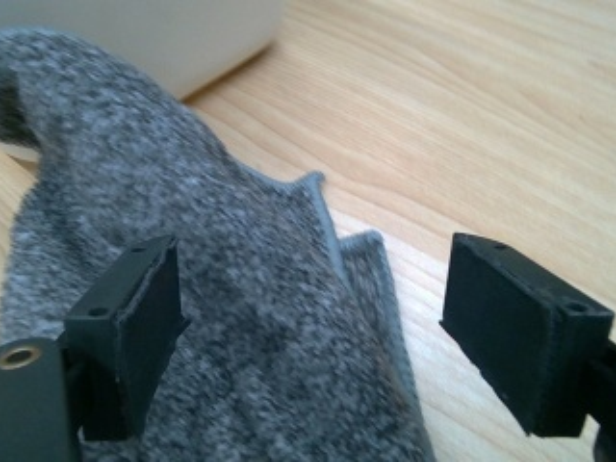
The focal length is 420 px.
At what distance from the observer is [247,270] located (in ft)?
0.406

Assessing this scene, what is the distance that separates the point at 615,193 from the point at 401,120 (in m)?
0.104

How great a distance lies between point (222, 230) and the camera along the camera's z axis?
0.126 metres

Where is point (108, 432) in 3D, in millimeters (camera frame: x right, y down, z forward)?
(-33, 33, 67)

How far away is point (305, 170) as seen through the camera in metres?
0.196

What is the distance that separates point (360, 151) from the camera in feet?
0.679

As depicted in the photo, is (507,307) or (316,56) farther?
(316,56)

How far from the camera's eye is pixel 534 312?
0.070m

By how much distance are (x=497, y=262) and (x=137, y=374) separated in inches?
2.69

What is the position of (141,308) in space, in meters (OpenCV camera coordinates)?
(-0.030, 0.014, 0.073)

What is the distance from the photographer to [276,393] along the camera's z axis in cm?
12.1

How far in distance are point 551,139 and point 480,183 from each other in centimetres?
5.6

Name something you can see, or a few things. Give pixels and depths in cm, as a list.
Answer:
- grey sock (235, 289): 12.4 cm

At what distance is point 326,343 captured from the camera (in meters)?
0.119

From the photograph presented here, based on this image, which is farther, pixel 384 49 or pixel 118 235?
pixel 384 49

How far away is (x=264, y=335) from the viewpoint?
0.399 ft

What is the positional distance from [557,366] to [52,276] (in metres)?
0.141

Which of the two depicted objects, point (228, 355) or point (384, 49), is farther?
point (384, 49)
